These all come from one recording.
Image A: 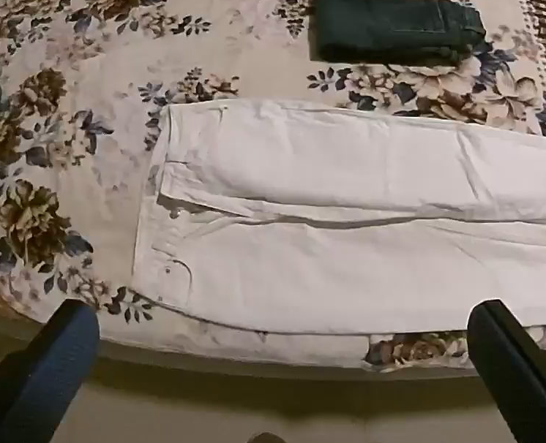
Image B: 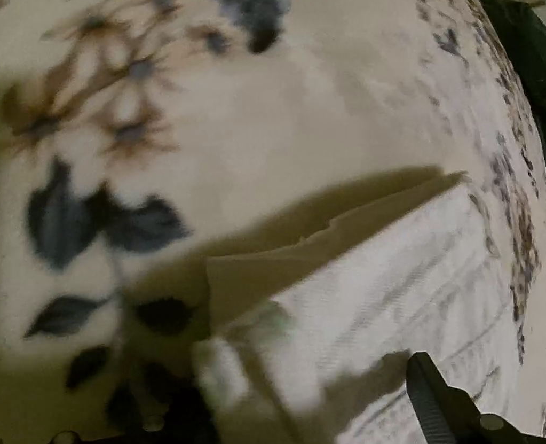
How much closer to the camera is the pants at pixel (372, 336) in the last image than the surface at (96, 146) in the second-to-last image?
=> 68.5 cm
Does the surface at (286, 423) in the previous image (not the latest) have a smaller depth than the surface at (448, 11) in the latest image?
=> no
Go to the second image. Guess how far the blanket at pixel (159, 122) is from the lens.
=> 9.5 cm
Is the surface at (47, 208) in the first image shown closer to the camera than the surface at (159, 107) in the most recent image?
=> no
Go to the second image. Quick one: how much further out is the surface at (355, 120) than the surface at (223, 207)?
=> 4.2 cm
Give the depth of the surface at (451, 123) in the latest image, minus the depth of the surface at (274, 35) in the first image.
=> -64.2 cm
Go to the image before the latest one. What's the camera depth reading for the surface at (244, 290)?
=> 69.9 cm
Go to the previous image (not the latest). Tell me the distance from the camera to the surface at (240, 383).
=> 108.5 cm
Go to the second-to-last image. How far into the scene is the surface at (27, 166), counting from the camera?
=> 78.6 cm
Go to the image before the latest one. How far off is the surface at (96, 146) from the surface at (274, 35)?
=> 41.5 cm
